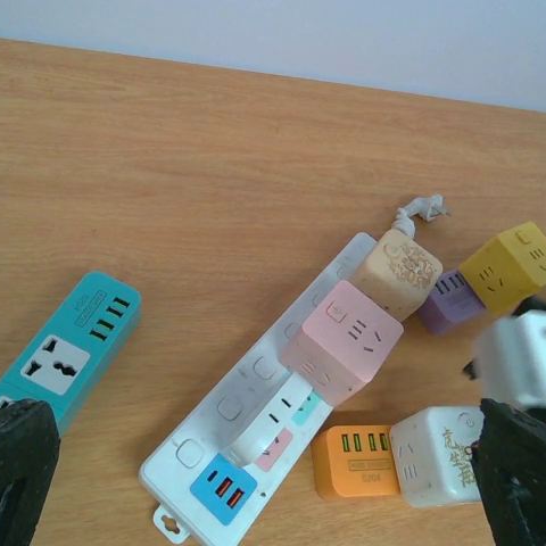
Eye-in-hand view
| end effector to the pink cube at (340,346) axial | 17.8 cm |
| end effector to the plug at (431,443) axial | 13.6 cm |
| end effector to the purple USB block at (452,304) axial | 29.9 cm |
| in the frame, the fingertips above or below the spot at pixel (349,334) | below |
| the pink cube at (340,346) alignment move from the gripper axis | right 5.1 cm, then down 10.6 cm |
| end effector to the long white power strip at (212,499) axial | 11.9 cm |
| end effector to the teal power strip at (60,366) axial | 17.1 cm |
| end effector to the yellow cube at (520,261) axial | 28.7 cm |
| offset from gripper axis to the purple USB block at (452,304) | right 17.8 cm, then down 14.3 cm |
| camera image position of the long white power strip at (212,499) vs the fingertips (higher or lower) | lower |
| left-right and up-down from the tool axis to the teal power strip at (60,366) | left 14.0 cm, then down 12.1 cm |
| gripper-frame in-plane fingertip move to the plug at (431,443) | right 10.6 cm, then down 15.0 cm |
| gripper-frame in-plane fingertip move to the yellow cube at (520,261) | right 22.4 cm, then down 9.1 cm |
